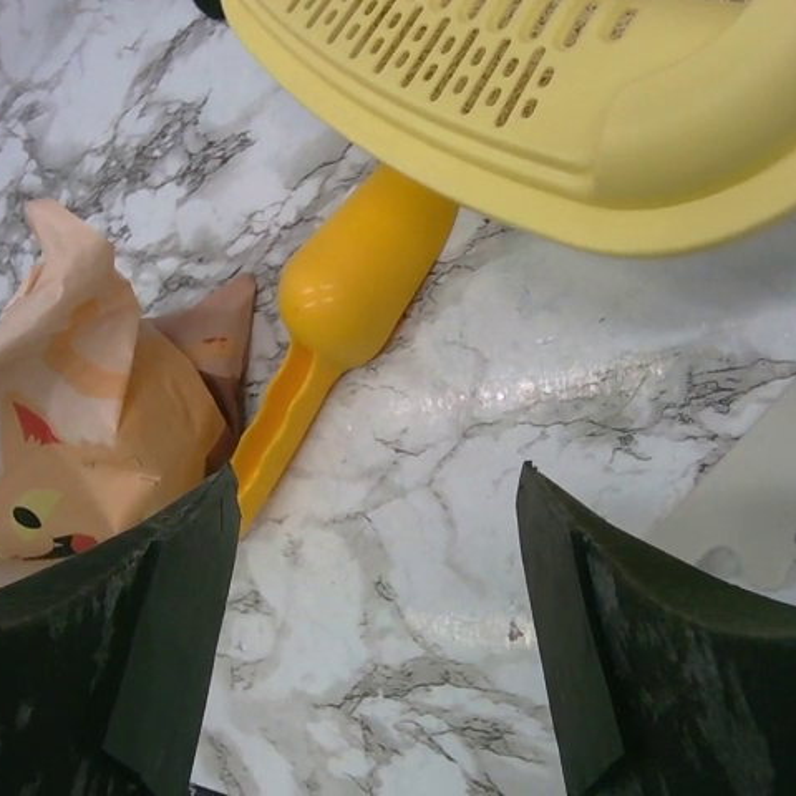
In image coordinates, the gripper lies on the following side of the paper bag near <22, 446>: right.
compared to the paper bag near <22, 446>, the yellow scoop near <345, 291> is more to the right in this shot.
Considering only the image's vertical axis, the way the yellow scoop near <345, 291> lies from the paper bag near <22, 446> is up.
